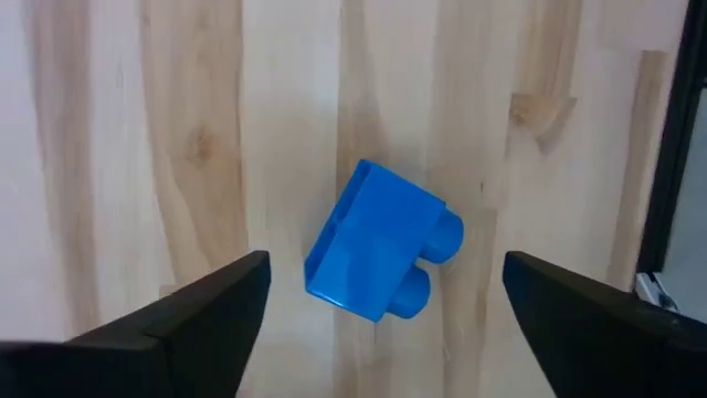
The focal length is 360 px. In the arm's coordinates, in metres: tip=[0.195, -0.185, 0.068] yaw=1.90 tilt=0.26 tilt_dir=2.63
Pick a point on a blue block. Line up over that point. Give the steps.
Blue block: pixel (391, 226)
Spot straight below the gripper: (362, 231)
Error right in the picture: about 0.012 m
Error up in the picture: about 0.001 m
Picture right, in the arm's axes = (cos(yaw), sin(yaw)) = (cos(1.90), sin(1.90)) = (-0.323, 0.946)
Picture up, in the arm's axes = (-sin(yaw), cos(yaw)) = (-0.946, -0.323)
Move = error right * picture right + error up * picture up = 0.012 * (-0.323, 0.946) + 0.001 * (-0.946, -0.323) = (-0.005, 0.011) m
Target = tip + move = (0.195, -0.185) + (-0.005, 0.011) = (0.190, -0.174) m
Length of the move = sqrt((-0.005)^2 + 0.011^2) = 0.012 m
Lined up to begin with (within 0.02 m)? 0.012 < 0.02, so yes
